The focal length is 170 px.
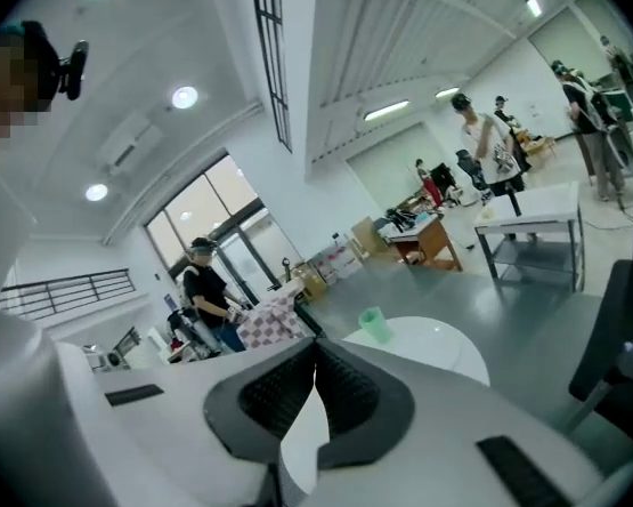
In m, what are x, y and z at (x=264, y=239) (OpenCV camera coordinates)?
(-1.375, -0.372, 4.387)

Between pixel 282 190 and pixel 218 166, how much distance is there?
6.970 feet

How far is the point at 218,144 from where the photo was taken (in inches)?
150.98

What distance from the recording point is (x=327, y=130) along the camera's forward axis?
9.688 feet

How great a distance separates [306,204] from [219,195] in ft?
7.958

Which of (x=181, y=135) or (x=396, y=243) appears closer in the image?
(x=396, y=243)

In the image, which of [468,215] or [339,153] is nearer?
[468,215]

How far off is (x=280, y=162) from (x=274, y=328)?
13.178ft

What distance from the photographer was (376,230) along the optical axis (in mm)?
4243

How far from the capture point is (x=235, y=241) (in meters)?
4.306

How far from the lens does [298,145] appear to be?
9.407ft

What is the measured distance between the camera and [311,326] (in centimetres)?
170.7

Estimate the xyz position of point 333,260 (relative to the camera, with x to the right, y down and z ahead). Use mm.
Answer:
(358, 157, 3574)

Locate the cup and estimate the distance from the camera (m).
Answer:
(374, 321), 0.426 m

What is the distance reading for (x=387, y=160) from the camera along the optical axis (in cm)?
432.1

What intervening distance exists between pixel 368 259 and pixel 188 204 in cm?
504.2

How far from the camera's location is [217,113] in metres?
3.192

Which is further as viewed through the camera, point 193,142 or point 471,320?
point 193,142
